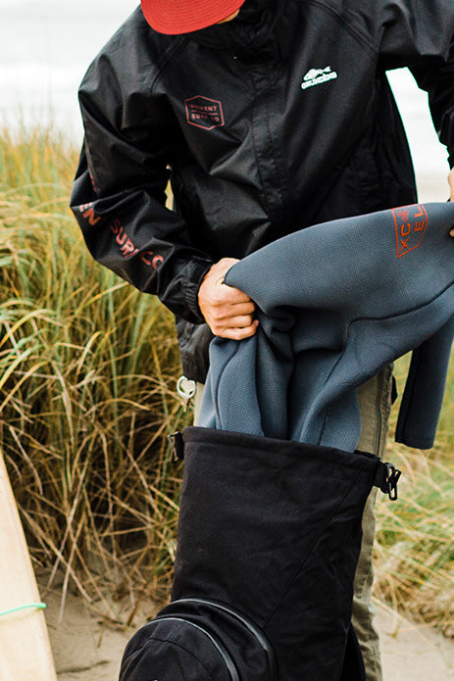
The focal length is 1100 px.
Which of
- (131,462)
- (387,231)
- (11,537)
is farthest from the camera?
(131,462)

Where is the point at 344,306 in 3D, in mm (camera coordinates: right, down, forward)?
(201, -58, 1939)

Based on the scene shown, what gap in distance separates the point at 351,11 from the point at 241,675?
1.19 m

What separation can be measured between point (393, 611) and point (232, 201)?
161 centimetres

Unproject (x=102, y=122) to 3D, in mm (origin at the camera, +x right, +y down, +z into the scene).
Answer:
(-244, -425, 2166)

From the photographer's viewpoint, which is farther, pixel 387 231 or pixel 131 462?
pixel 131 462

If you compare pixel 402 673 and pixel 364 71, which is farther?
pixel 402 673

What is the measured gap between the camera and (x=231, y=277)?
6.36ft

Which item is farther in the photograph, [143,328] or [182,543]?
[143,328]

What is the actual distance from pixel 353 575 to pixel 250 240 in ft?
2.16

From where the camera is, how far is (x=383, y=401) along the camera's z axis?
2.14 metres

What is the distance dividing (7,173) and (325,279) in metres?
2.06

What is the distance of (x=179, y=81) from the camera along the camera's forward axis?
2.07 m

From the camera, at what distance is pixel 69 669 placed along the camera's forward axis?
2.88 meters

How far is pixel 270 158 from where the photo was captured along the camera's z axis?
6.72 ft

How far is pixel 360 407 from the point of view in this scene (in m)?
2.09

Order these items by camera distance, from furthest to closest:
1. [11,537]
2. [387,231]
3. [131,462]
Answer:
[131,462] > [11,537] > [387,231]

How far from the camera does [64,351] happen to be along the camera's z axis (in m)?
3.02

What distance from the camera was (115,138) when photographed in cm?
216

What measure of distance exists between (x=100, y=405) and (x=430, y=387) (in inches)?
43.5

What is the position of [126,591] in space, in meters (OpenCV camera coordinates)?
(-0.28, 0.71, 3.06)

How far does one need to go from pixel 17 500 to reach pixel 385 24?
5.41 ft

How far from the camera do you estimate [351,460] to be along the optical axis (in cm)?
189
